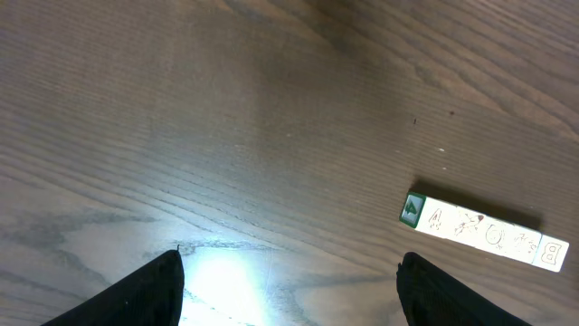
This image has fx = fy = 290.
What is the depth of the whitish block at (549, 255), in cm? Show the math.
Physical size ≈ 2.8 cm
Edges: (545, 268), (556, 239)
Size in the image = √((556 − 545)² + (268 − 239)²) = 31 px
Depth = focal length × physical size ÷ size in the image = 290 × 2.8 ÷ 31 = 26.2 cm
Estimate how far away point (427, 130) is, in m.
0.27
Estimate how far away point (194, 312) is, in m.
0.25
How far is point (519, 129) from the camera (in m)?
0.29
